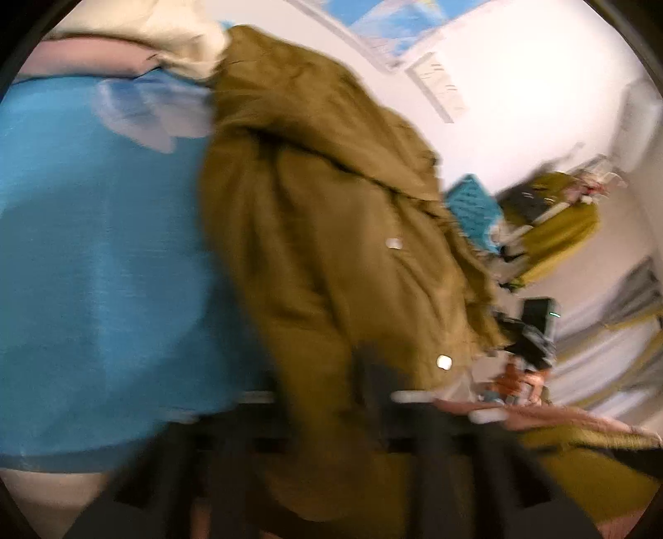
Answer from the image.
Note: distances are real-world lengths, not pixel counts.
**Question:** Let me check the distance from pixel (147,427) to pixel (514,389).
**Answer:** The 3D distance between pixel (147,427) and pixel (514,389) comes to 47.8 centimetres.

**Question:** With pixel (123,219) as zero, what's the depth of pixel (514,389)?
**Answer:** Pixel (514,389) is more remote from the camera than pixel (123,219) by 23.4 centimetres.

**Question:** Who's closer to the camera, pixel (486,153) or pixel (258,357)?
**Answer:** For pixel (486,153) versus pixel (258,357), closer to the camera is pixel (258,357).

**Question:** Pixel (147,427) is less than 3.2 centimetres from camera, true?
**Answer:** No.

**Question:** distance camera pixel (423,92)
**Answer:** The range from the camera to pixel (423,92) is 46.7 centimetres.

